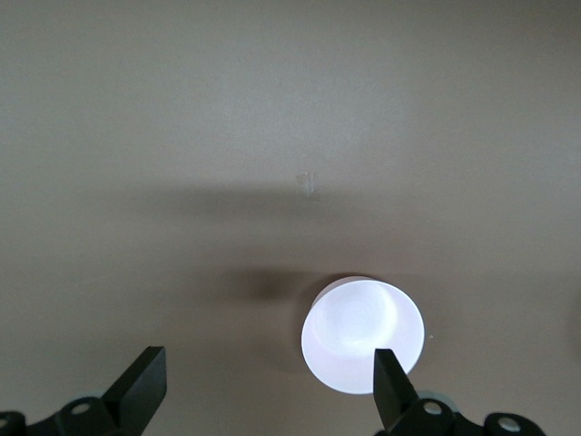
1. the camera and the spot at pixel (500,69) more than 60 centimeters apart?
no
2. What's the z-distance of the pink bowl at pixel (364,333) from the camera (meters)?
0.386 meters
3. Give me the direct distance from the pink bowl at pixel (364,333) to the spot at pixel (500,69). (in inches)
11.8 inches
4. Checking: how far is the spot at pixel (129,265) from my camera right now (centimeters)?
36.2 centimeters
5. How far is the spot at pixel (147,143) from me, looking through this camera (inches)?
13.3 inches
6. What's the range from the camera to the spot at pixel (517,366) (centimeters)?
40.9 centimeters
